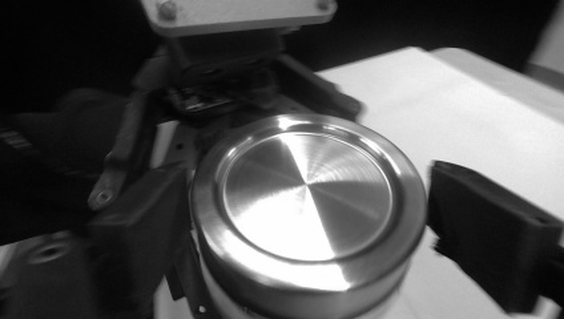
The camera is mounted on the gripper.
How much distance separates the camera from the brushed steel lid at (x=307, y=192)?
about 0.081 m
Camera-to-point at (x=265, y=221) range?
about 0.075 m
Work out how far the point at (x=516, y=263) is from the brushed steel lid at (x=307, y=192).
about 0.050 m
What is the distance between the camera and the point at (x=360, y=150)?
about 0.091 m
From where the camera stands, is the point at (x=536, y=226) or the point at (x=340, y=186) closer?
the point at (x=536, y=226)
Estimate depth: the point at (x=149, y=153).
about 0.132 m
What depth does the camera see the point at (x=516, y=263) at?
about 0.064 m
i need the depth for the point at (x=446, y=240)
about 0.084 m
